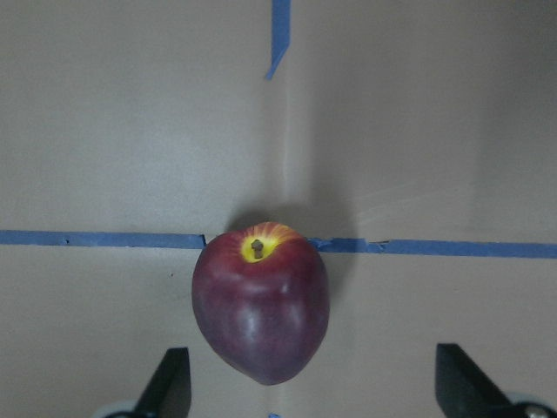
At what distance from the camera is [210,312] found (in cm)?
20.6

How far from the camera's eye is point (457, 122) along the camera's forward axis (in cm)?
22.4

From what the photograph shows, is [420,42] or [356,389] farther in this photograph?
[356,389]

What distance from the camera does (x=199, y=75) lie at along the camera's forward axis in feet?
0.732

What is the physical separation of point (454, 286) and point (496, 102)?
0.113 meters

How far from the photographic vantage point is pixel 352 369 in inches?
10.95

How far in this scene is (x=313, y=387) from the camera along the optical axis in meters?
0.284

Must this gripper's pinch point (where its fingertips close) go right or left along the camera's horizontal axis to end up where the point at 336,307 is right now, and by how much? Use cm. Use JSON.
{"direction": "right", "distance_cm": 2.5}

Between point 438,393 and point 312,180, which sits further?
point 312,180

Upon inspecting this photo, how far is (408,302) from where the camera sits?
0.260m

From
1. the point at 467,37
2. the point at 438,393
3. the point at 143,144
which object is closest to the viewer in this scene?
the point at 438,393

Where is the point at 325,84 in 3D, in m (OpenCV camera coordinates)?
(0.025, -0.069, 0.221)

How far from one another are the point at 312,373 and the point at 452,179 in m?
0.159

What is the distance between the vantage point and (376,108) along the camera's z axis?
0.734ft

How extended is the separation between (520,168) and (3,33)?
0.299m

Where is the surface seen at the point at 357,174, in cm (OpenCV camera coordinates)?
(4.5, -2.1, 23.6)

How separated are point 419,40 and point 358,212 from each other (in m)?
0.099

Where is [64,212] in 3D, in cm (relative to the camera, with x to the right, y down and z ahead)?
(-13.5, 0.2, 25.3)

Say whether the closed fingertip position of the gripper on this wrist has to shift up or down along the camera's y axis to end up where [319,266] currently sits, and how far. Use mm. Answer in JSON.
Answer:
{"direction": "up", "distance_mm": 28}

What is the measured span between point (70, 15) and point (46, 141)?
7.3 cm

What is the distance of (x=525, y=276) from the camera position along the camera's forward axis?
251 mm

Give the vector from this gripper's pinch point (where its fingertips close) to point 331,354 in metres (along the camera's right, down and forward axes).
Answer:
(0.023, 0.041, 0.115)

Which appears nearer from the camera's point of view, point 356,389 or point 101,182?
point 101,182

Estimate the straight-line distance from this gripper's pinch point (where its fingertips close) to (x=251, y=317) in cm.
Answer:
4.6

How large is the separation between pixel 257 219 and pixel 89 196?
104 millimetres

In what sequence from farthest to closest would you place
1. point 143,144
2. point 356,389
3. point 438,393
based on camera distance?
point 356,389 > point 143,144 > point 438,393

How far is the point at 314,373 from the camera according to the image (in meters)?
0.280
